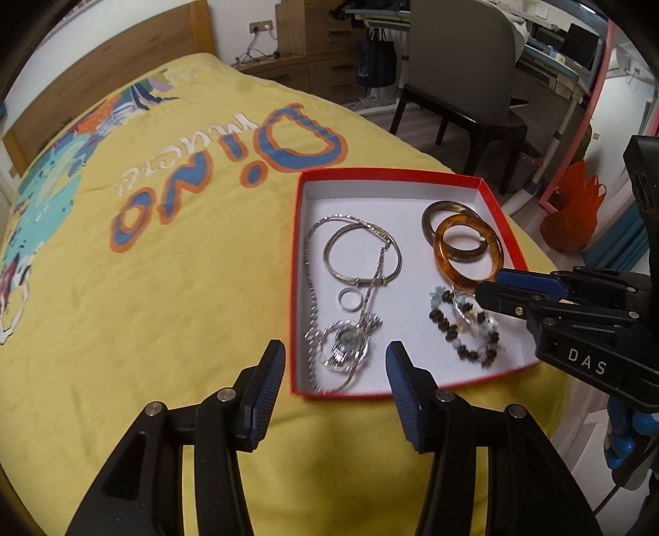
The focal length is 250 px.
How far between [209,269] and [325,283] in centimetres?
11.3

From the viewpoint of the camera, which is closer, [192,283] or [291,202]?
[192,283]

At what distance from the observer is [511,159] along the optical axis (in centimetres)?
85.8

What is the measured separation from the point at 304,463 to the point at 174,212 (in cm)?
29.7

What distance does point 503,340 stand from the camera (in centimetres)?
18.6

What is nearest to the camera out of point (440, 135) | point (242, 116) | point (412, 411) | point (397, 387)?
point (412, 411)

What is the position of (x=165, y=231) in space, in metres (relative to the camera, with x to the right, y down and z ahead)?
(-0.198, -0.057, 0.244)

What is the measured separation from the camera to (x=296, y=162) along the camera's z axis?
0.968ft

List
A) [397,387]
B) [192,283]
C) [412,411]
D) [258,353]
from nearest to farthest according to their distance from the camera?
[412,411]
[397,387]
[258,353]
[192,283]

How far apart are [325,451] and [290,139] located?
37.8 centimetres

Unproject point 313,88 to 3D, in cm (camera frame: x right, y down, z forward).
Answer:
(-13.9, -122.8, 128.0)

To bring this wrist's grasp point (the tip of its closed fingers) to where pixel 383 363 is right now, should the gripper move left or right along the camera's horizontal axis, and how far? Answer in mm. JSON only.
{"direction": "right", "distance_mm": 37}

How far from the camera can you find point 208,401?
0.07 metres

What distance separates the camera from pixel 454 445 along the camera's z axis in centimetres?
5.3

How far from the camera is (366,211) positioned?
0.26m

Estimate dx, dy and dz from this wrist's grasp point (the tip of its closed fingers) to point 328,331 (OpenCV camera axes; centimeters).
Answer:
(-0.5, 0.4, 6.4)

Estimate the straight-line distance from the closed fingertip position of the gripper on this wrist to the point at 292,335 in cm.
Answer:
4.3

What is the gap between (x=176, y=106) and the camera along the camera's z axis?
0.52 meters

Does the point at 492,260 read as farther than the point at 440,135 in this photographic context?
No

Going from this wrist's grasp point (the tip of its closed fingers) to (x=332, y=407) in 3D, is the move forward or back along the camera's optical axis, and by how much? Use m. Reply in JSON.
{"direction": "forward", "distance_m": 0.032}

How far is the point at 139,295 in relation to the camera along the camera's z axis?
0.20 m

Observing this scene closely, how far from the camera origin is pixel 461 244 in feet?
0.77

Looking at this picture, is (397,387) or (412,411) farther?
(397,387)

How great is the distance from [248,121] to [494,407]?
533 mm

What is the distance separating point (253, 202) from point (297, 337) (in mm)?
165

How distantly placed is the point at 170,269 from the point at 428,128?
163.4 cm

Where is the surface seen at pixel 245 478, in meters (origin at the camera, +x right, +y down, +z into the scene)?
(-0.066, 0.144, 0.135)
